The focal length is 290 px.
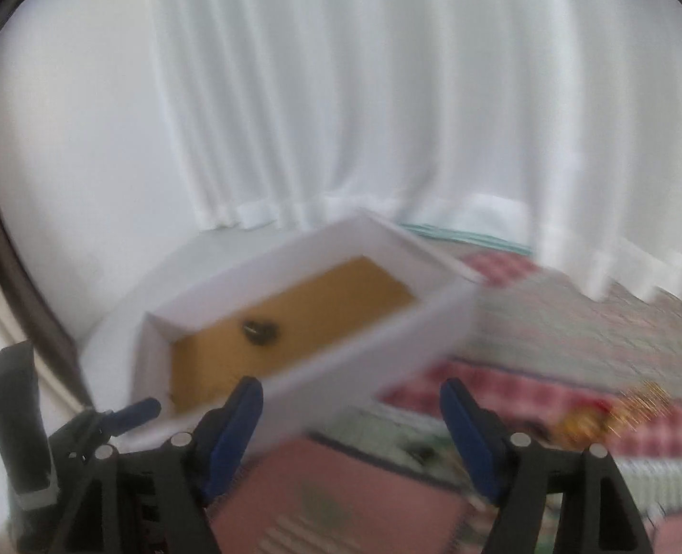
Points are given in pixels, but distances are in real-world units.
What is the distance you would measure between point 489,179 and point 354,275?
32.4cm

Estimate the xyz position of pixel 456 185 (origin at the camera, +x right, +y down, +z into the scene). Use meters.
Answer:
(0.221, -0.181, 0.517)

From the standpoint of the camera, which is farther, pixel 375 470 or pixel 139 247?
pixel 139 247

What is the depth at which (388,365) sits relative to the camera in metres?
0.304

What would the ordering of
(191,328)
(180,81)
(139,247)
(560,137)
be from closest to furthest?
(560,137), (191,328), (180,81), (139,247)

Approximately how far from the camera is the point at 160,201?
2.816 feet

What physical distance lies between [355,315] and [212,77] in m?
0.740

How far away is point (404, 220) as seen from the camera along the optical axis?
0.626 meters

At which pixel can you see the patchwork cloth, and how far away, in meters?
(570, 328), 0.320 meters

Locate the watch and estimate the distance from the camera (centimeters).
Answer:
[260,330], 42.9 centimeters

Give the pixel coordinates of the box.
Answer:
(355, 352)

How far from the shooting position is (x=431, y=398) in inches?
12.01

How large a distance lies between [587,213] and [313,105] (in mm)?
578

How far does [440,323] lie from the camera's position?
31.1 centimetres

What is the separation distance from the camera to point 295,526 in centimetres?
20.9

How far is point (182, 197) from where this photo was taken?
92.4 cm

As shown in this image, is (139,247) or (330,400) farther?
(139,247)

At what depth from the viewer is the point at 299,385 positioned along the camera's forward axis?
0.856ft

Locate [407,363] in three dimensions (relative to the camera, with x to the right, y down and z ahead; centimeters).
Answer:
(7.7, 9.9, 32.0)

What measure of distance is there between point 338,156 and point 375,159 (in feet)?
0.275
